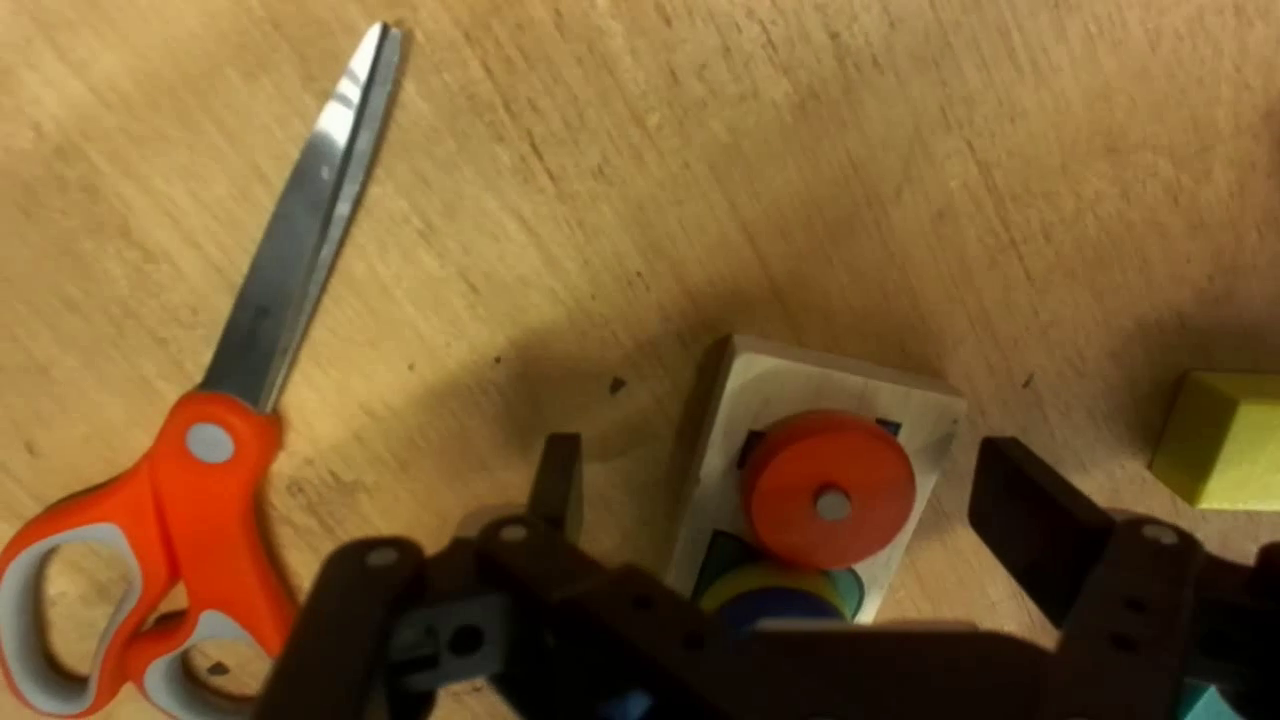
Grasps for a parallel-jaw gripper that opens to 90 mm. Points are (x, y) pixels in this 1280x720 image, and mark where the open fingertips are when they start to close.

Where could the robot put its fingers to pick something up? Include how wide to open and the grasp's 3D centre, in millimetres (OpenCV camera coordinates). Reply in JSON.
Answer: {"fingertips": [[698, 461], [946, 504]], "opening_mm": 57, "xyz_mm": [40, 27, 164]}

